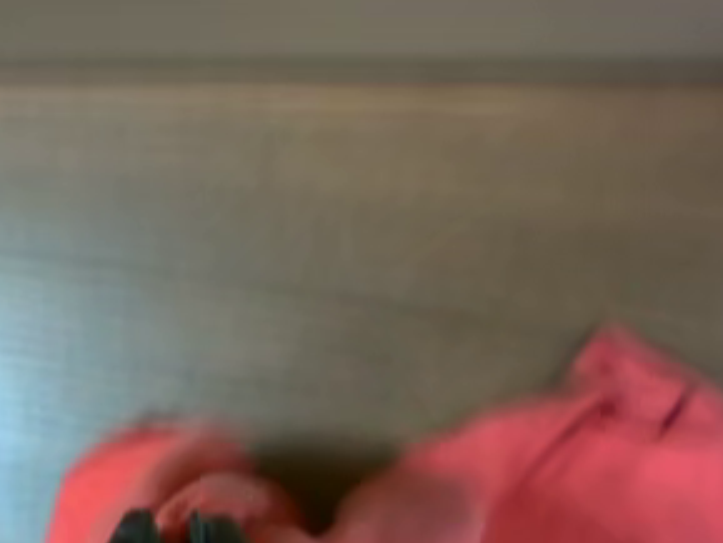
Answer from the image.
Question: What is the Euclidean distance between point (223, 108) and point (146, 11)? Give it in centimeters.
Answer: 5.8 cm

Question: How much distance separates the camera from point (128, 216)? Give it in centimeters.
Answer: Its depth is about 34.6 cm.

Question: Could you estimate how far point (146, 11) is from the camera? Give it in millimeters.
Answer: About 311 mm.

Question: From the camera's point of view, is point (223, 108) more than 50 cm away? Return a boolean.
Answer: False

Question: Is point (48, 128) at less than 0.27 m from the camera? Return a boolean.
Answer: False

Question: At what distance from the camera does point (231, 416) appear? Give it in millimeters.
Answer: It's roughly 320 mm from the lens.

